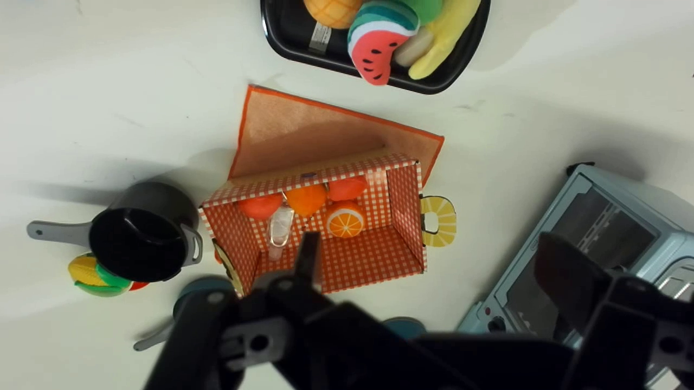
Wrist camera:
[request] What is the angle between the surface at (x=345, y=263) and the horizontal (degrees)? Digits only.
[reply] 80
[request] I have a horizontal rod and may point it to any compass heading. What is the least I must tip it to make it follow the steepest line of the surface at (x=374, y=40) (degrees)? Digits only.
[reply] 40
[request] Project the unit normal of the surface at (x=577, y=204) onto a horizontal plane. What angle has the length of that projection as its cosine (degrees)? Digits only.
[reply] 0
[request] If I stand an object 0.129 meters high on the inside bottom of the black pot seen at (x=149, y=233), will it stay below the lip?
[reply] No
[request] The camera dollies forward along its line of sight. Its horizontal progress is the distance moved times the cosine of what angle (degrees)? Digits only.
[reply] 58
